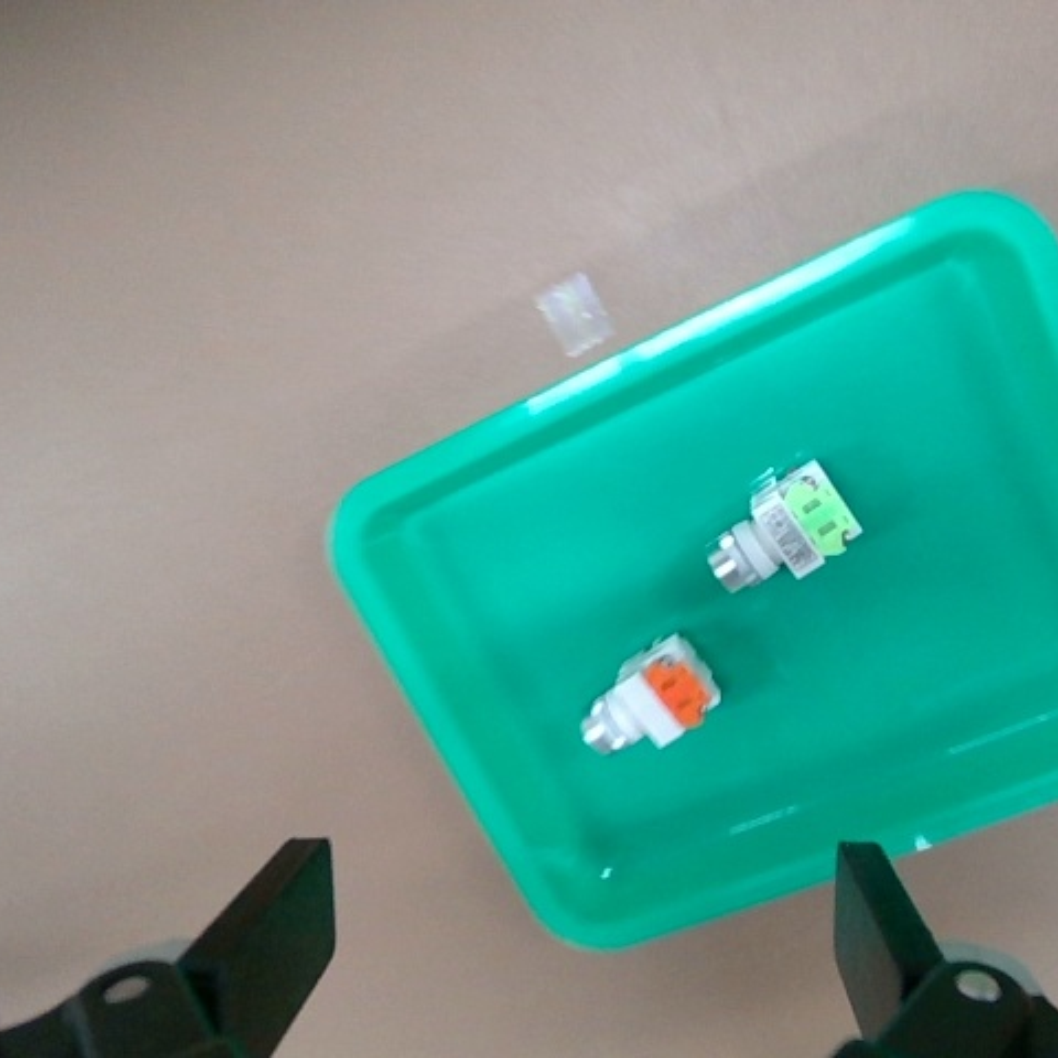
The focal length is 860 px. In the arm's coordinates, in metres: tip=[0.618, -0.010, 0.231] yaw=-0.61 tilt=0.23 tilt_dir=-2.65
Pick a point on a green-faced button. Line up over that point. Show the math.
Green-faced button: at (810, 519)
Spot straight below the gripper: (673, 522)
Error right in the image ≈ 0.059 m
Error up in the image ≈ 0.011 m
Image right, in the arm's axes = (cos(yaw), sin(yaw)) = (cos(-0.61), sin(-0.61)) = (0.820, -0.573)
Image up, in the arm's axes = (-sin(yaw), cos(yaw)) = (0.573, 0.820)
Move = error right × image right + error up × image up = 0.059 × (0.820, -0.573) + 0.011 × (0.573, 0.820) = (0.055, -0.025) m
Goal = tip + move = (0.618, -0.010) + (0.055, -0.025) = (0.673, -0.035) m
Length of the move = √(0.055² + (-0.025)²) = 0.060 m
Already lined up (within 0.02 m)? 0.060 ≥ 0.02, so no
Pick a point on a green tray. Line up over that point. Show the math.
Green tray: at (988, 422)
Spot straight below the gripper: (673, 522)
Error right in the image ≈ 0.137 m
Error up in the image ≈ 0.046 m
Image right, in the arm's axes = (cos(yaw), sin(yaw)) = (cos(-0.61), sin(-0.61)) = (0.820, -0.573)
Image up, in the arm's axes = (-sin(yaw), cos(yaw)) = (0.573, 0.820)
Move = error right × image right + error up × image up = 0.137 × (0.820, -0.573) + 0.046 × (0.573, 0.820) = (0.139, -0.041) m
Goal = tip + move = (0.618, -0.010) + (0.139, -0.041) = (0.757, -0.051) m
Length of the move = √(0.139² + (-0.041)²) = 0.145 m
Already lined up (within 0.02 m)? 0.145 ≥ 0.02, so no
